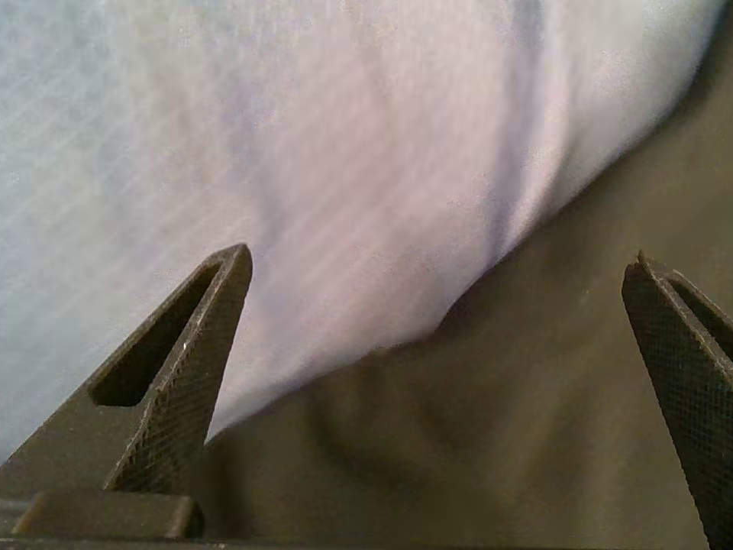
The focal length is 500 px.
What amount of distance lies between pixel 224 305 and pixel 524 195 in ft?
0.36

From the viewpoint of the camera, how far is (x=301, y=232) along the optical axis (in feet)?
0.53

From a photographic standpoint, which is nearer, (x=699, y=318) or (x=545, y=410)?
(x=699, y=318)

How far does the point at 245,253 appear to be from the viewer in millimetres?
118

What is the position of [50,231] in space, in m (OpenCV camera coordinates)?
(-0.093, -0.013, 0.152)

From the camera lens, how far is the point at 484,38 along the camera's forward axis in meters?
0.17

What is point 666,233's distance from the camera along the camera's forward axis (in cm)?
17.0

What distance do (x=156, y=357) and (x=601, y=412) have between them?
0.455ft

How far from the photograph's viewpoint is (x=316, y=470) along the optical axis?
14.7 centimetres

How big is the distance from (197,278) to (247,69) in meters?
0.09

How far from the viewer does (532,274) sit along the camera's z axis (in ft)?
0.51

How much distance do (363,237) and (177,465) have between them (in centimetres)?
9.7

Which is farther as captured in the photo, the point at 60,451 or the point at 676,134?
the point at 676,134

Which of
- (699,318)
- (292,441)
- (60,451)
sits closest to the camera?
(60,451)

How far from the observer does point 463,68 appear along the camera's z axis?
0.17m

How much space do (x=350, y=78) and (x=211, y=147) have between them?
0.05m

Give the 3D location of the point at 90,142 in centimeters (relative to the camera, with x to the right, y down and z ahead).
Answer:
(-8.2, -4.0, 15.4)

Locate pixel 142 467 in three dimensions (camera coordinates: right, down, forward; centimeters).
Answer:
(-3.2, 2.8, 7.3)

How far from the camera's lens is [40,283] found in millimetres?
151

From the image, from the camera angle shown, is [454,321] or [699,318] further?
[454,321]

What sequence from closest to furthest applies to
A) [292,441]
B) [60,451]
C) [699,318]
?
[60,451] → [699,318] → [292,441]

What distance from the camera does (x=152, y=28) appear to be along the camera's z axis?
15.6 centimetres
